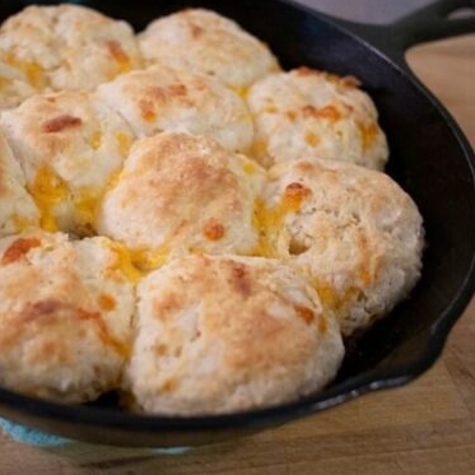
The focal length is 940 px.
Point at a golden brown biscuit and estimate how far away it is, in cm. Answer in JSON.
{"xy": [228, 336], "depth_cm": 38.5}
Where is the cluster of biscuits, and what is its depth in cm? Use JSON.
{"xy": [127, 209], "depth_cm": 43.5}
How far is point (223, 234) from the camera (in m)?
0.43
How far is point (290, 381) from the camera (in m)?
0.38
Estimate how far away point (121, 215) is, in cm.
43.5
